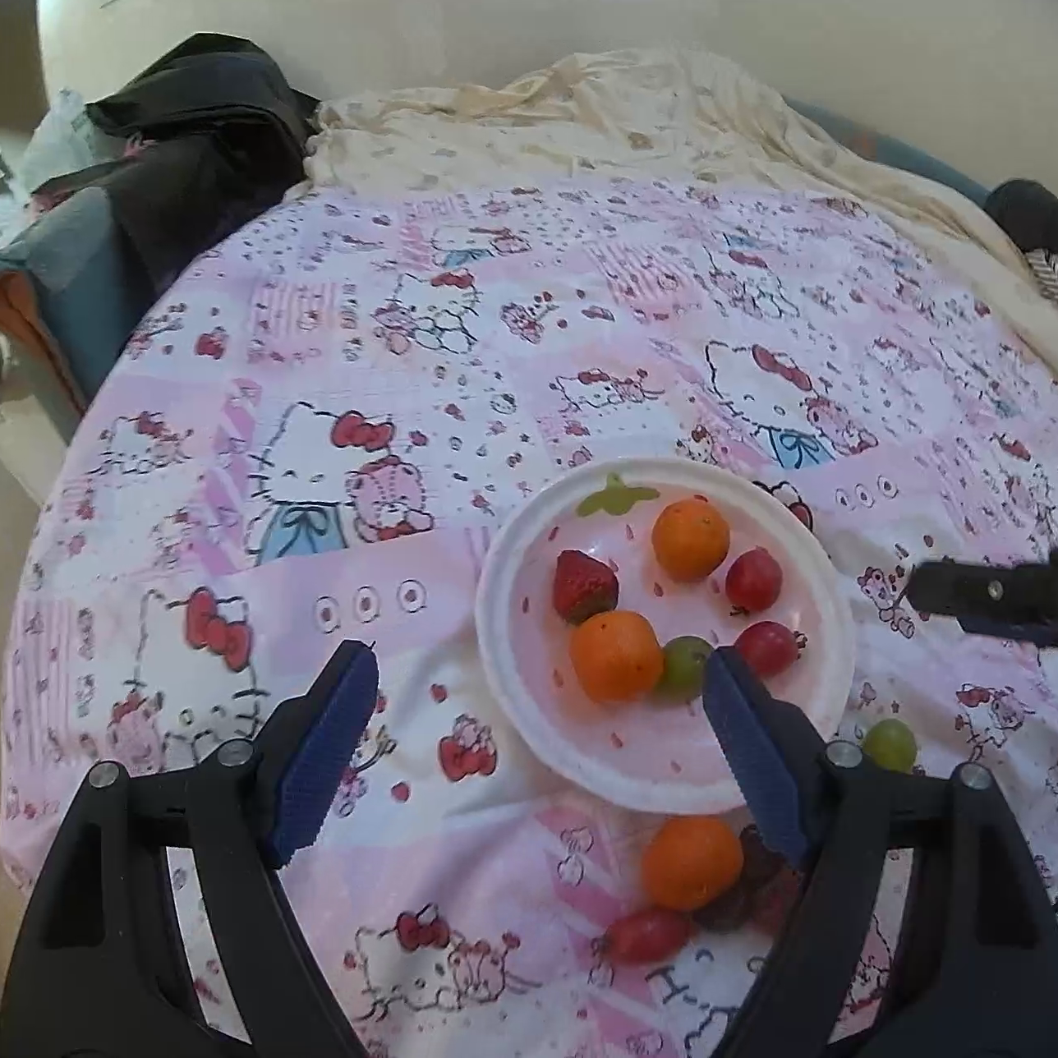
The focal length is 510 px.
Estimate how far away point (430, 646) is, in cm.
23.2
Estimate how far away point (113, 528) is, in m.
0.223
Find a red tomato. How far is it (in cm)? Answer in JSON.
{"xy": [646, 933], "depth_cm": 14.7}
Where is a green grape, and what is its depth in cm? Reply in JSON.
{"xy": [683, 667], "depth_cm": 21.8}
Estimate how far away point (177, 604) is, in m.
0.211
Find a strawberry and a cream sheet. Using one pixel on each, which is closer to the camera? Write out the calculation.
Strawberry: at (582, 585), depth ≈ 24.0 cm
Cream sheet: at (616, 103), depth ≈ 92.6 cm
Depths: 24.0 < 92.6
Answer: strawberry
